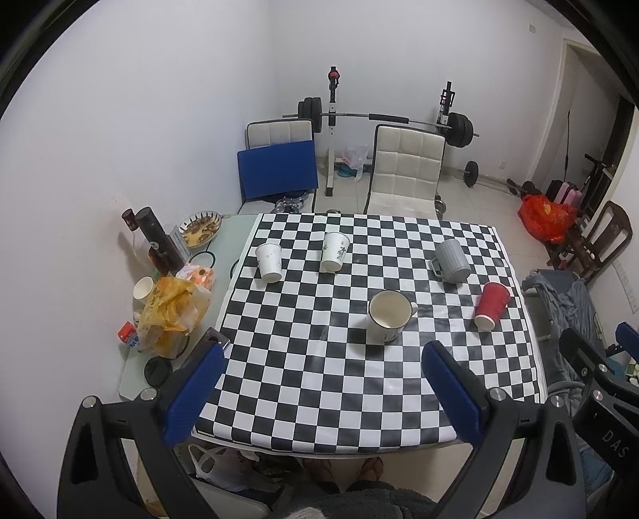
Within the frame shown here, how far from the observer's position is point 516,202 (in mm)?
2206

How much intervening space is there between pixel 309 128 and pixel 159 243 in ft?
3.74

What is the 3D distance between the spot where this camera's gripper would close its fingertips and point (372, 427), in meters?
0.44

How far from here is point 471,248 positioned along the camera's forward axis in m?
0.74

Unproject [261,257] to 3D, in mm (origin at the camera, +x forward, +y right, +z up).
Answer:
(658, -164, 36)

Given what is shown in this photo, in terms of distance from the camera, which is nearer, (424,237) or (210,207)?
(424,237)

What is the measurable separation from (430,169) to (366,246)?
0.90 metres

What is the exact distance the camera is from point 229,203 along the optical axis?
124.1cm

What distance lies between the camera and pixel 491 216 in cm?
200.8

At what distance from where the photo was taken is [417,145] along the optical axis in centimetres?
119.8

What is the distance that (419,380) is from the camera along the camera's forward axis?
0.50 m

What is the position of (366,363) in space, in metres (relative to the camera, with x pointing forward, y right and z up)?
(0.530, 0.102, -0.213)

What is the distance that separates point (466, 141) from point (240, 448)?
8.156 ft

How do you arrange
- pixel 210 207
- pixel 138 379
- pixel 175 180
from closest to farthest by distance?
pixel 138 379 < pixel 175 180 < pixel 210 207

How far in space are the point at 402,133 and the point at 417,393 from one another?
1284 mm

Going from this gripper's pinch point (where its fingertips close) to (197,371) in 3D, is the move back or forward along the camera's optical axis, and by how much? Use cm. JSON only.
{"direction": "back", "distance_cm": 4.4}

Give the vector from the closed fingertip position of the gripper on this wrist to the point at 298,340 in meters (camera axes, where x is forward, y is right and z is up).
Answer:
(0.440, -0.054, -0.133)

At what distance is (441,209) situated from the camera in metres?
1.90

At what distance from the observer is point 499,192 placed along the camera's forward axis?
2.31 meters

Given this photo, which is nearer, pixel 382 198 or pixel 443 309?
pixel 443 309

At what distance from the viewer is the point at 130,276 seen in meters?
0.56

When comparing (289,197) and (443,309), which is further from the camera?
(289,197)

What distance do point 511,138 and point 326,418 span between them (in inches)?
125.03

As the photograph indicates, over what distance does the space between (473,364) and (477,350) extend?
0.04 m

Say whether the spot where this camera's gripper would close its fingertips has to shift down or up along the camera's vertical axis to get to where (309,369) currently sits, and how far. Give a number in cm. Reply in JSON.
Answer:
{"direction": "down", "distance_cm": 18.8}

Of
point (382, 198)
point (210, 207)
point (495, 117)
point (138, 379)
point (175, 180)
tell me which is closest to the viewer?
point (138, 379)

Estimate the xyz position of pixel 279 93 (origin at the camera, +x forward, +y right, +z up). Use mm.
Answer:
(1850, -391, 1666)
